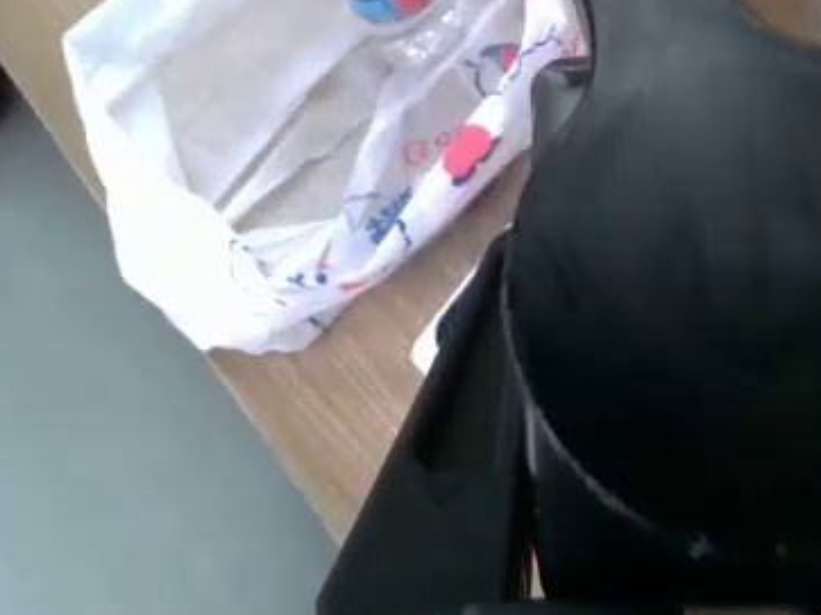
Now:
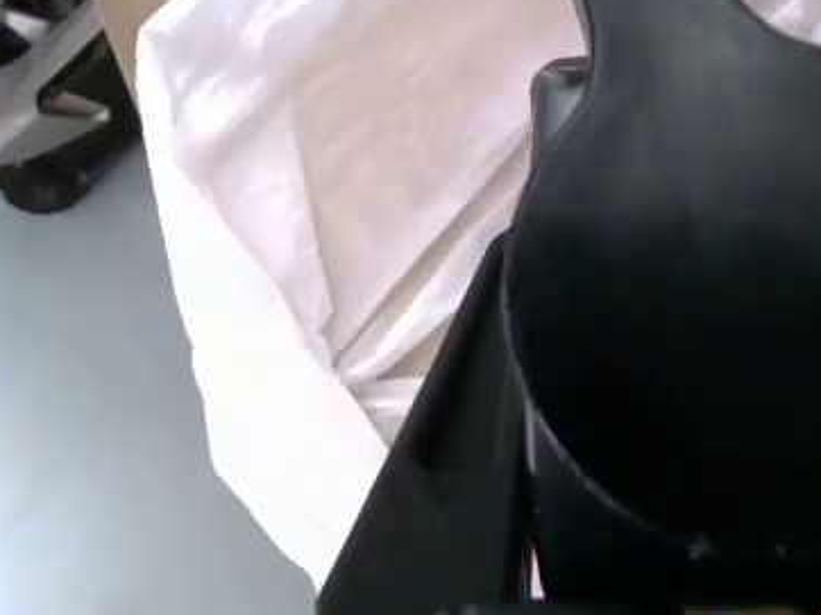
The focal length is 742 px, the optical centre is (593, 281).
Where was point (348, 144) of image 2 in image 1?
[195, 104]
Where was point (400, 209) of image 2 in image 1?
[230, 141]
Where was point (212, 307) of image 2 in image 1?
[129, 174]
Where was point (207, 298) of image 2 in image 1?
[126, 170]
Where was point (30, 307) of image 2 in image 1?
out of view
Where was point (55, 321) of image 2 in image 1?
out of view
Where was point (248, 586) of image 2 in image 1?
[107, 564]
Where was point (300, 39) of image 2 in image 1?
[163, 42]
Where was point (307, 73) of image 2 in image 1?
[167, 62]
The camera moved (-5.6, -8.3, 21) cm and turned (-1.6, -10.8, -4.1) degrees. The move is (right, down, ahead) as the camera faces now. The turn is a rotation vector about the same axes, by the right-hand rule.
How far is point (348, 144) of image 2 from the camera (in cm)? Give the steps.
In image 1: (195, 104)
Lens distortion: small
With the camera's turn undone = (195, 104) rotated by (1.6, 10.8, 4.1) degrees = (371, 75)
Shift in y = 75 - 144 = -69 px
Pixels from centre = 75 - 281 = -206 px
Depth = (focal length * move down - pixels from centre * move ahead) / shift = (742 * (-8.3) - (-206) * 21) / (-69) = (-6158.6 - (-4326)) / (-69) = -1832.6 / (-69) = 26.6 cm
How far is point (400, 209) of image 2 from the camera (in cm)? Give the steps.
In image 1: (230, 141)
Lens distortion: small
With the camera's turn undone = (230, 141) rotated by (1.6, 10.8, 4.1) degrees = (399, 110)
Shift in y = 110 - 209 = -99 px
Pixels from centre = 110 - 281 = -171 px
Depth = (focal length * move down - pixels from centre * move ahead) / shift = (742 * (-8.3) - (-171) * 21) / (-99) = (-6158.6 - (-3591)) / (-99) = -2567.6 / (-99) = 25.9 cm
